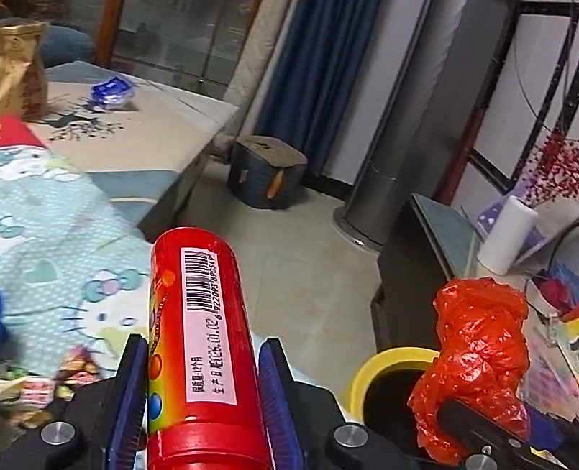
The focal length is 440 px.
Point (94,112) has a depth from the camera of 110.0 centimeters.
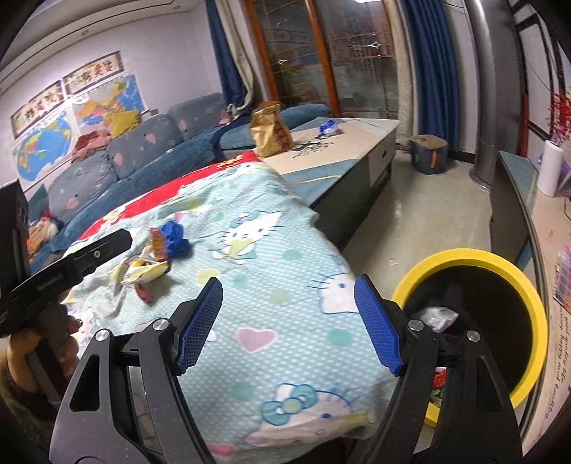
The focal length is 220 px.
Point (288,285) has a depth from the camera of 23.5 centimeters.
